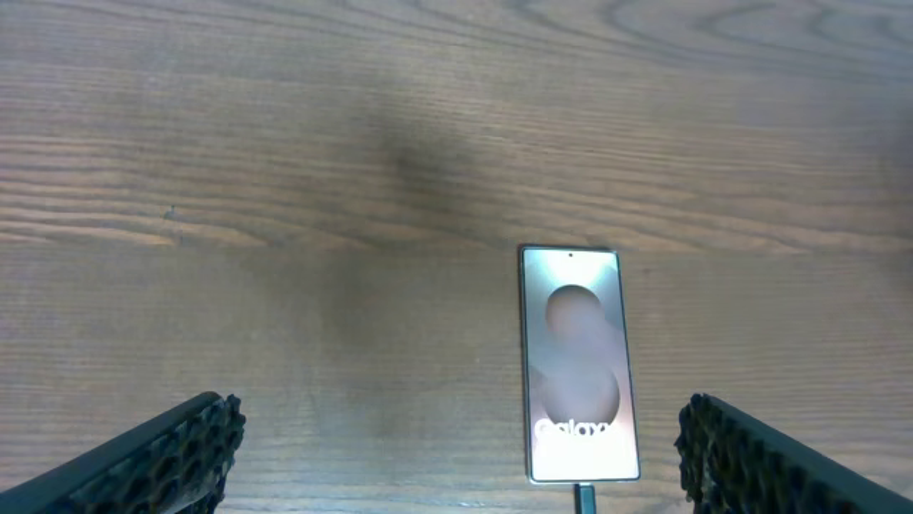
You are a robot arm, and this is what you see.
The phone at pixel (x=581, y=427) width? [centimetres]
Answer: 7.7 cm
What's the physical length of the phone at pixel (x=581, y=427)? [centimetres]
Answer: 16.4 cm
